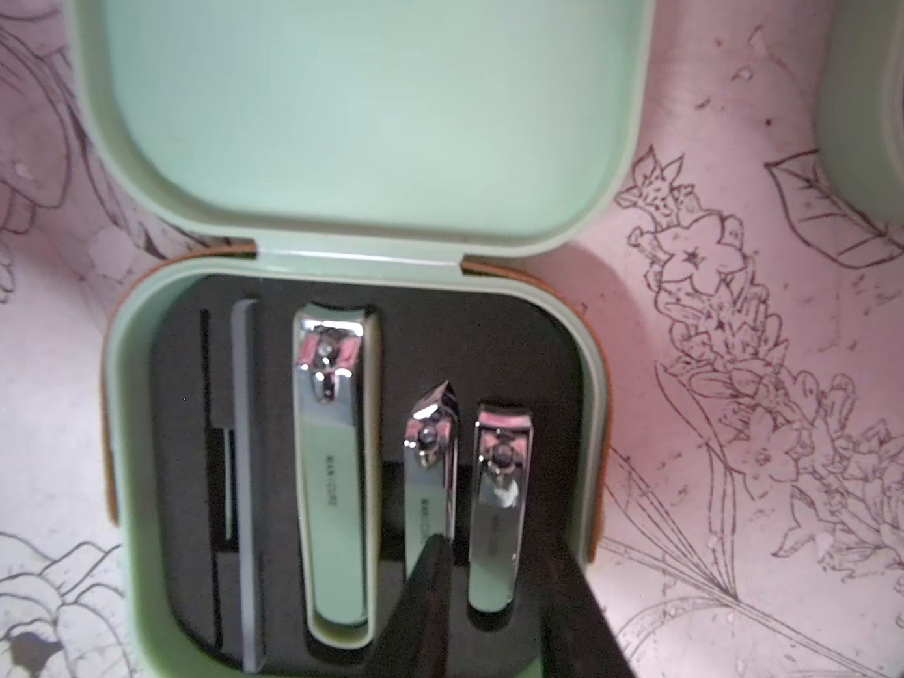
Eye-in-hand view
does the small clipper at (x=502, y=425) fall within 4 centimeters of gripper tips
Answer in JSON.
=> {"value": true}
